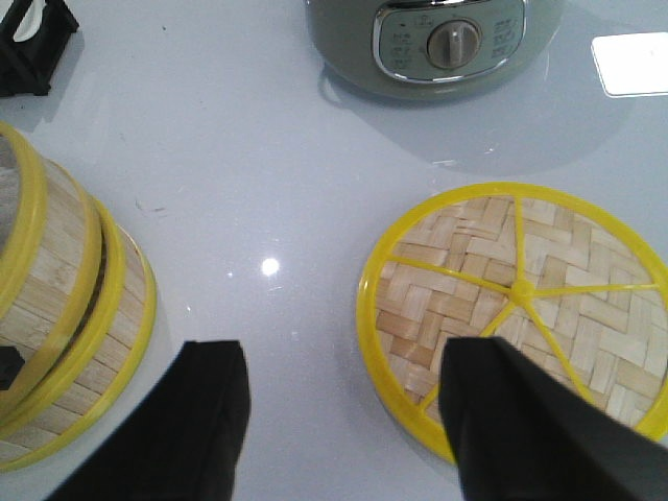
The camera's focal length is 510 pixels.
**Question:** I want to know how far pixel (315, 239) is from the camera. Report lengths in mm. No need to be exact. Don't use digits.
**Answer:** four hundred thirty-one millimetres

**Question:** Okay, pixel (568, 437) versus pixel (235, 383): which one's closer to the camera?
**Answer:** pixel (568, 437)

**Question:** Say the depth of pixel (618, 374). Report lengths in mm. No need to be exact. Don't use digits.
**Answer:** three hundred twenty-one millimetres

